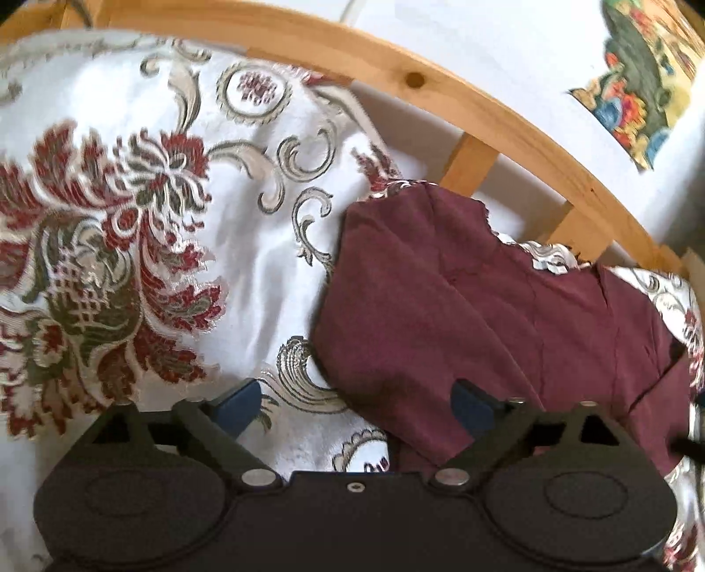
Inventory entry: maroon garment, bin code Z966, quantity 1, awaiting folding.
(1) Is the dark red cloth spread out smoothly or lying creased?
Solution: Lying creased
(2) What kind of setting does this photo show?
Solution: It looks like a bed or couch with a wooden frame, set near a pale wall.
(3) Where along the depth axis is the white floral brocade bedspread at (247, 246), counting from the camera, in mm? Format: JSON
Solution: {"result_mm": 202}
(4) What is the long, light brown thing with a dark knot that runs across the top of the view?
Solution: It is a wooden rail, part of a frame.
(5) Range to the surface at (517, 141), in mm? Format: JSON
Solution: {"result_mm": 315}
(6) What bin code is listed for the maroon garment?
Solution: The bin code listed for the maroon garment is Z966.
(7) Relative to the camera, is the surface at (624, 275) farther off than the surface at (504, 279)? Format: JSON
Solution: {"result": true}
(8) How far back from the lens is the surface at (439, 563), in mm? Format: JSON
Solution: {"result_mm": 37}
